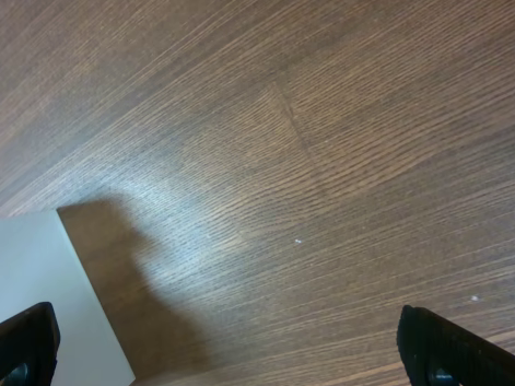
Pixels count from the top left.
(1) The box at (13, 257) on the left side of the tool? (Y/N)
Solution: Y
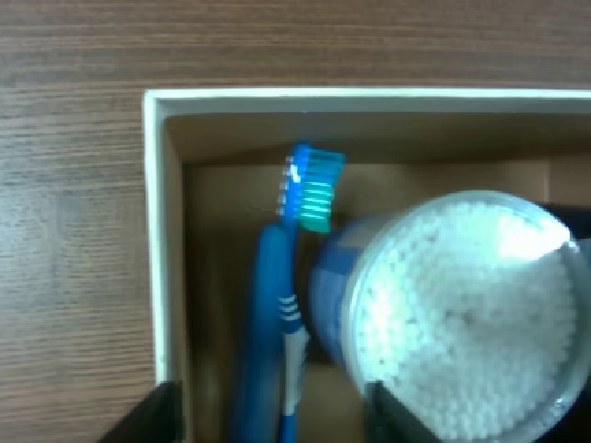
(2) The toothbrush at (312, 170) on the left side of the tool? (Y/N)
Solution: N
